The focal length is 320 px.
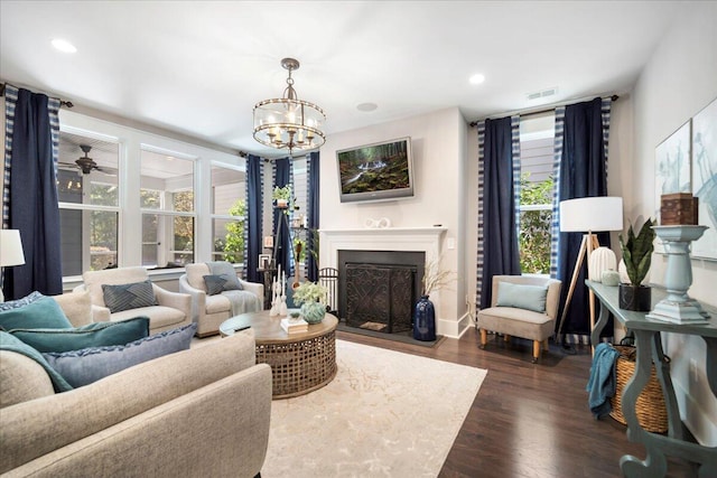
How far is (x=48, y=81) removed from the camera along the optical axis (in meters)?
3.26

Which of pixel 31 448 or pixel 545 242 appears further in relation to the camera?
pixel 545 242

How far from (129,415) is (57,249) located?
3.80 m

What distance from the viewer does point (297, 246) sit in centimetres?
497

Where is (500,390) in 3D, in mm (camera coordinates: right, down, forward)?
(1140, 1216, 2584)

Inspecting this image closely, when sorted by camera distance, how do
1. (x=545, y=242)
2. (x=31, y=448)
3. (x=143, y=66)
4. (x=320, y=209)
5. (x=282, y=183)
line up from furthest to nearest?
1. (x=282, y=183)
2. (x=320, y=209)
3. (x=545, y=242)
4. (x=143, y=66)
5. (x=31, y=448)

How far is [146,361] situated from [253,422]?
0.46 m

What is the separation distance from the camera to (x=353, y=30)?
2.48 metres

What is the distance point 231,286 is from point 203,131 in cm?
236

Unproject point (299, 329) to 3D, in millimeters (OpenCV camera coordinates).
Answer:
(-480, 741, 2623)

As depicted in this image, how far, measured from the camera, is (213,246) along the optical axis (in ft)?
18.1

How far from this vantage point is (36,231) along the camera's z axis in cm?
346

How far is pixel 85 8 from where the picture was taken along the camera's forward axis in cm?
225

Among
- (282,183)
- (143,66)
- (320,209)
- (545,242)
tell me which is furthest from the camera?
(282,183)

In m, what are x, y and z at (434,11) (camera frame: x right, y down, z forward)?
(0.54, -1.61, 2.28)

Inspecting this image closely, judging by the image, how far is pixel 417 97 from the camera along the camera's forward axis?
368 centimetres

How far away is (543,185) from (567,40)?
74.3 inches

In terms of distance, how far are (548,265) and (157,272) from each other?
5338mm

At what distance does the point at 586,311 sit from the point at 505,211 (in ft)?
4.75

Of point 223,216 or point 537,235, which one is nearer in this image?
point 537,235

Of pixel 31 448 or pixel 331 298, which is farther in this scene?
pixel 331 298

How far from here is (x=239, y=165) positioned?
5.82 m

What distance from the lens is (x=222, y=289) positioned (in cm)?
434
